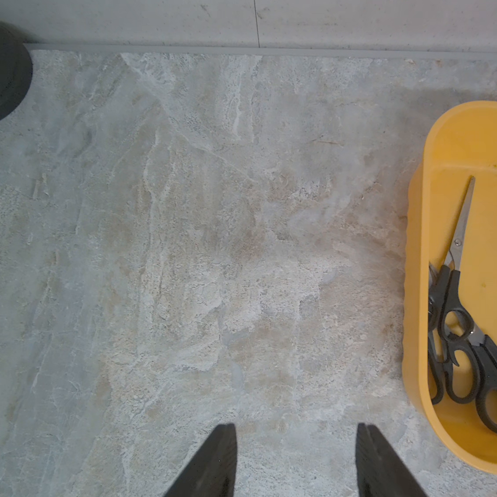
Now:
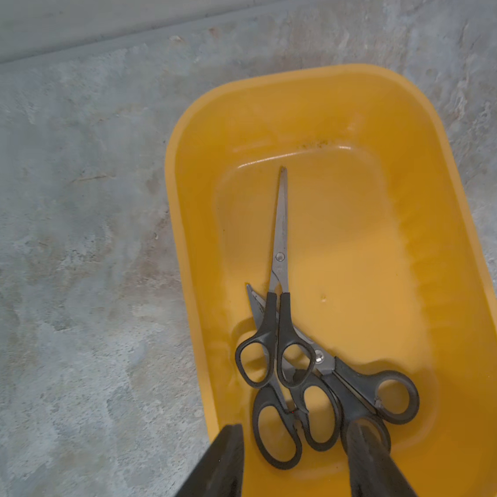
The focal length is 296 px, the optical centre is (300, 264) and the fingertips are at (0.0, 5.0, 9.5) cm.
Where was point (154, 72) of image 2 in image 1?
[388, 81]
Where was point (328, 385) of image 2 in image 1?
[476, 354]
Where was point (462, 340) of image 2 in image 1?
out of view
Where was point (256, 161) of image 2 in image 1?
[455, 165]
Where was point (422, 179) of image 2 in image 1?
out of view
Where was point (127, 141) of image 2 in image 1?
[357, 123]
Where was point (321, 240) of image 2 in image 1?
[492, 241]
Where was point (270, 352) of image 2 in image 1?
[434, 311]
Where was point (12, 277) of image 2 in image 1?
[258, 192]
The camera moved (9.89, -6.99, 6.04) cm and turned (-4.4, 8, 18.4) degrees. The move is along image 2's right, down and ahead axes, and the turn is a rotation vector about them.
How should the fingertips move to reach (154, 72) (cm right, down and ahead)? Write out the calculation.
Match in image 1: (388, 81)
Lens distortion: small
Without the rotation = (388, 81) rotated by (4.4, -8, -18.4) degrees = (281, 39)
Disparity in x = 281 − 154 = 127 px
Pixels from centre = 281 − 300 = -19 px
Depth = (focal length × move right − pixels from centre × move ahead) ÷ disparity = (296 × 9.89 − (-19) × 6.04) ÷ 127 = (2927.44 − (-114.76)) ÷ 127 = 3042.2 ÷ 127 = 24.0 cm
Right of the camera ≈ -11.8 cm
Down from the camera ≈ -14.7 cm
Offset = (right, down, depth) − fingertips = (-11.8, -14.7, 24.0) − (0.0, 5.0, 9.5) = (-11.8, -19.7, 14.5) cm
If I closed now, would that point be between the fingertips? no
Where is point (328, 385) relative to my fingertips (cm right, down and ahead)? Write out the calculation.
Match in image 1: (476, 354)
Lens distortion: small
Without the rotation = (476, 354) rotated by (4.4, -8, -18.4) degrees = (437, 276)
Disparity in x = 437 − 328 = 109 px
Pixels from centre = 437 − 300 = 137 px
Depth = (focal length × move right − pixels from centre × move ahead) ÷ disparity = (296 × 9.89 − 137 × 6.04) ÷ 109 = (2927.44 − 827.48) ÷ 109 = 2099.96 ÷ 109 = 19.3 cm
Right of the camera ≈ 1.9 cm
Down from the camera ≈ 7.4 cm
Offset = (right, down, depth) − fingertips = (1.9, 7.4, 19.3) − (0.0, 5.0, 9.5) = (1.9, 2.4, 9.8) cm
If I closed now, would that point be between the fingertips? no
